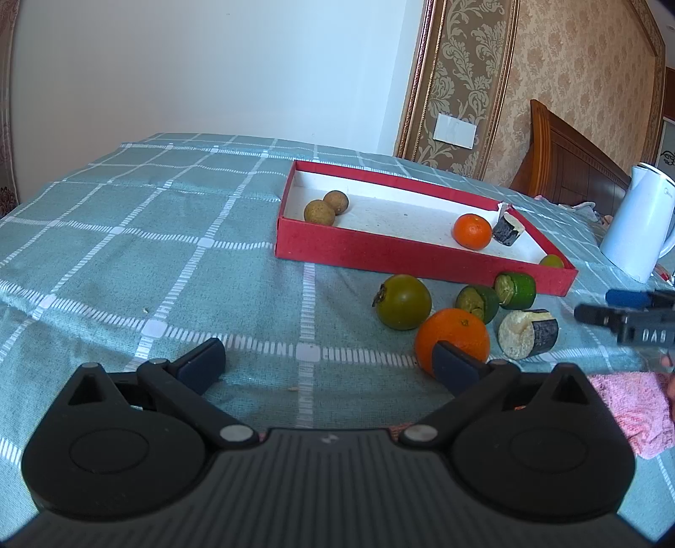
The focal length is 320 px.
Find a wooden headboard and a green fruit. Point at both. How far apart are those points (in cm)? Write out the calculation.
Wooden headboard: at (563, 168), depth ≈ 110.0 cm
Green fruit: at (401, 303), depth ≈ 18.5 cm
Gap across the image ≈ 114.2 cm
Depth gap = 110.0 - 18.5 = 91.5 cm
Distance = √(gap across the image² + depth gap²) = √(114.2² + 91.5²) = 146.3 cm
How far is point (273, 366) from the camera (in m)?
0.16
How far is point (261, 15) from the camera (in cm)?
64.0
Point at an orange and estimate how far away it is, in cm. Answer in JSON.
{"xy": [455, 326], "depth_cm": 15.8}
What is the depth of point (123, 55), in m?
0.57
